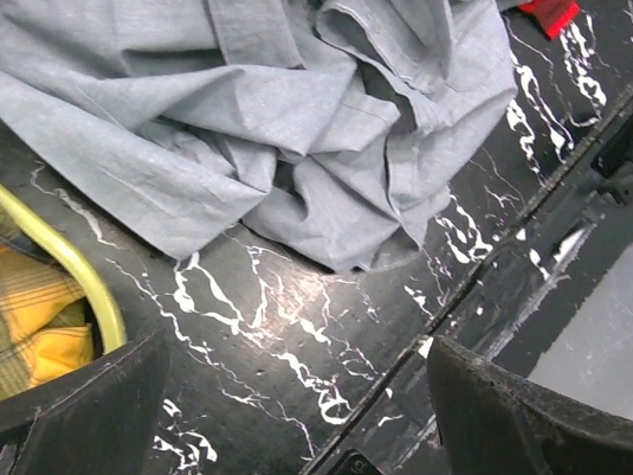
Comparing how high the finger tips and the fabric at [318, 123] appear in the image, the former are lower.
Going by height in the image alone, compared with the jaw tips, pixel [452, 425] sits lower.
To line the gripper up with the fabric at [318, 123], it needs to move 0.5 inches right.
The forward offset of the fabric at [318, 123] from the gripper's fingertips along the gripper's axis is 8.8 inches.
